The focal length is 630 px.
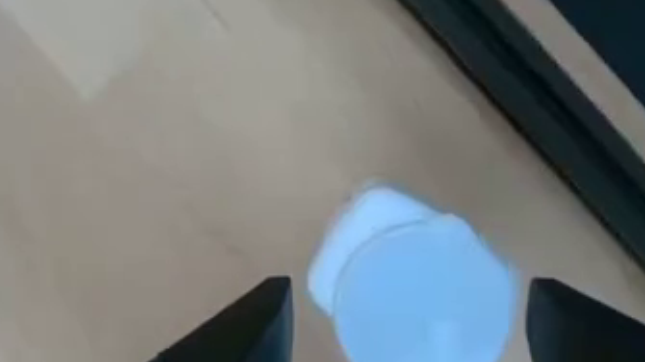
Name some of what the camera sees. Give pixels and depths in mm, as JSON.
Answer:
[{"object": "white bottle", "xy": [412, 303], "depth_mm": 133}, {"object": "frame bar", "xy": [509, 39], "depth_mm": 188}]

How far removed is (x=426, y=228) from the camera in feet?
0.436

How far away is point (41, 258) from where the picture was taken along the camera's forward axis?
22.3 cm

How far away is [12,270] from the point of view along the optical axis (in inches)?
8.82

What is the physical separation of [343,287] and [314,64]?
0.100m

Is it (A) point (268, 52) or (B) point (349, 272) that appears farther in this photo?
(A) point (268, 52)

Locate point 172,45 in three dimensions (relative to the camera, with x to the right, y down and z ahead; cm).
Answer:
(-5.0, -4.6, 21.5)

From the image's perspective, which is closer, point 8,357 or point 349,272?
point 349,272

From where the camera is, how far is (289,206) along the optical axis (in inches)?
8.51

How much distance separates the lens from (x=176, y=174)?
218mm

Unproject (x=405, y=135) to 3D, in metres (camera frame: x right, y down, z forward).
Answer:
(0.028, -0.015, 0.212)

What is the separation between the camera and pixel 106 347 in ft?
0.735

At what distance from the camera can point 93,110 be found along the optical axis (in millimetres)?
218

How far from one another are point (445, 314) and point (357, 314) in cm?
1.9

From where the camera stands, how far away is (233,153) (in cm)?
21.6

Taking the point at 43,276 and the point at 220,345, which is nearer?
the point at 220,345

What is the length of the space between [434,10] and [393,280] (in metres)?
0.096

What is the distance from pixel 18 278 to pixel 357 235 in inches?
5.47
